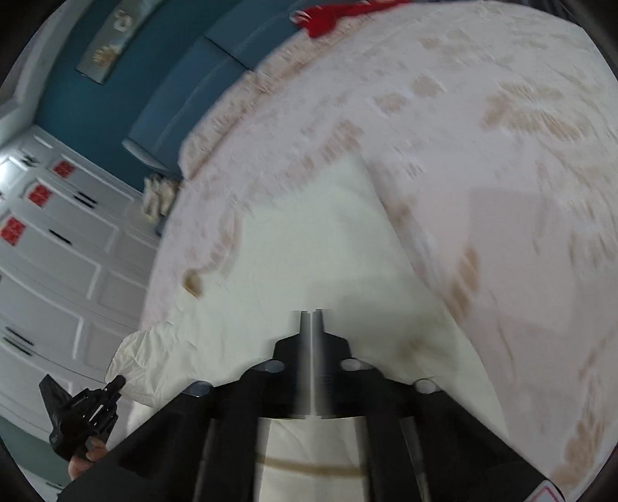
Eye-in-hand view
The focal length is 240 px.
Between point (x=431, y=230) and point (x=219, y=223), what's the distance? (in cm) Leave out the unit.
46
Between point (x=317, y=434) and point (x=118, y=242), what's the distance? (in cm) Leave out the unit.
191
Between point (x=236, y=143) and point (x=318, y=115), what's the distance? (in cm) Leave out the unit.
54
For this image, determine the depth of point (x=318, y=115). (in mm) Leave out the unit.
430
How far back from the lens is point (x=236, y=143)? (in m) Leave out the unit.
0.83
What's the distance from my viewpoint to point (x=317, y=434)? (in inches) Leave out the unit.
5
